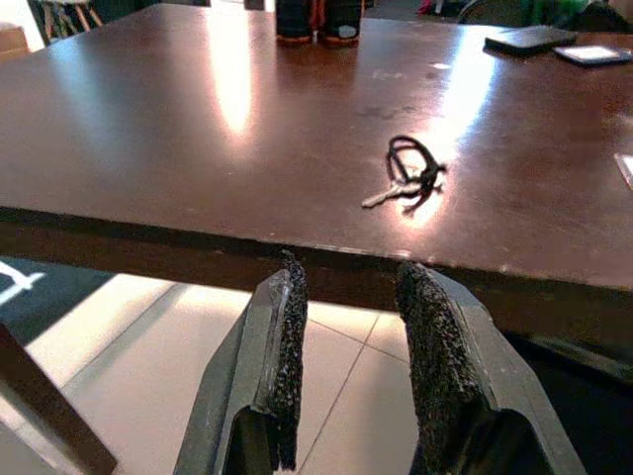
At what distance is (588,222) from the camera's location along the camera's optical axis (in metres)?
0.276

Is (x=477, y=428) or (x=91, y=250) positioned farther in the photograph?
(x=91, y=250)

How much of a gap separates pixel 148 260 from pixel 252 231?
0.077m

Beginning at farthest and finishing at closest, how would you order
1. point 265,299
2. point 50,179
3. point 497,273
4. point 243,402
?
point 50,179 → point 497,273 → point 265,299 → point 243,402

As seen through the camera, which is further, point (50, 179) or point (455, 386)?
point (50, 179)

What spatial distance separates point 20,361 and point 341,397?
632mm

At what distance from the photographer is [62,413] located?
2.176 ft

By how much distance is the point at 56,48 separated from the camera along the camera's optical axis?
584 mm

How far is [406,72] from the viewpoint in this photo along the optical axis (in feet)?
1.761

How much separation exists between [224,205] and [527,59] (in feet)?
1.810

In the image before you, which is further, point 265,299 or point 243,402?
point 265,299

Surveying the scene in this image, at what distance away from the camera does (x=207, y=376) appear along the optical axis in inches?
2.99

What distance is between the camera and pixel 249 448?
0.068 meters

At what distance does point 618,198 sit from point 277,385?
33.0 cm

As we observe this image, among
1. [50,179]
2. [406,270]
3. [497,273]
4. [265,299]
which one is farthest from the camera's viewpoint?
[50,179]

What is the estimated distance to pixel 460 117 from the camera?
16.47 inches

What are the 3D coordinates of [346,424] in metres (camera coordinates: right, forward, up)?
(0.063, 0.885, -0.415)

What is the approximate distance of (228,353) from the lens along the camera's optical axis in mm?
78

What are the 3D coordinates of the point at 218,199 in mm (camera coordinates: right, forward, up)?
(-71, 288, 25)

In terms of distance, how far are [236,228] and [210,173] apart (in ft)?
0.250

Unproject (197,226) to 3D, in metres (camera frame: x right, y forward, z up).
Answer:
(-0.078, 0.262, 0.006)

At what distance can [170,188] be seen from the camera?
0.974 feet

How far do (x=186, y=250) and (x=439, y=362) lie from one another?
8.46 inches
